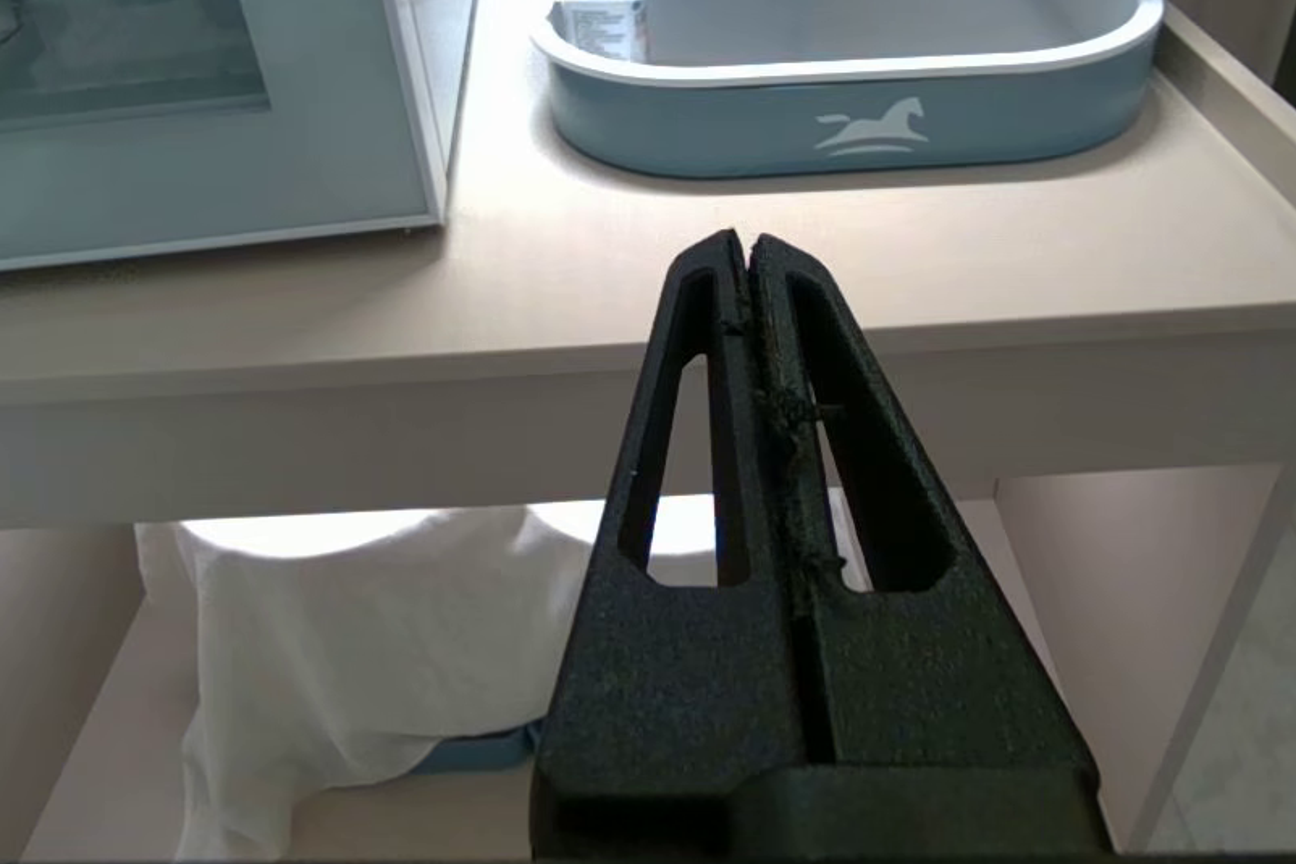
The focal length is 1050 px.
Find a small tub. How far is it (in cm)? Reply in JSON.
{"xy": [904, 21], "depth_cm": 69.5}
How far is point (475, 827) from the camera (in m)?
0.777
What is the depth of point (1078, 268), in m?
0.458
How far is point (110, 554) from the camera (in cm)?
91.6
